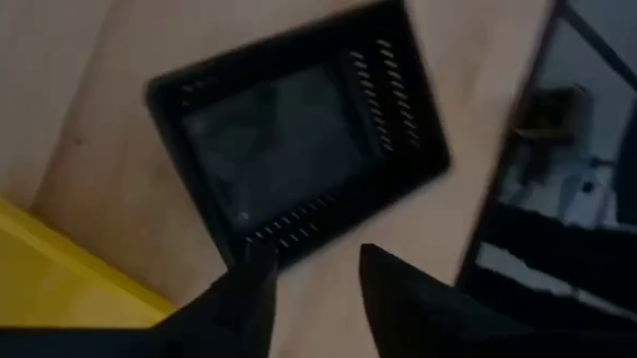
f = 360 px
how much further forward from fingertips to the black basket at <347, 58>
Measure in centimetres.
18.3 centimetres in the pointing direction.
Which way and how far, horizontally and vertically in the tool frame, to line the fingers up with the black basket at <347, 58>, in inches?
Go 1.2 inches right and 2.6 inches up.
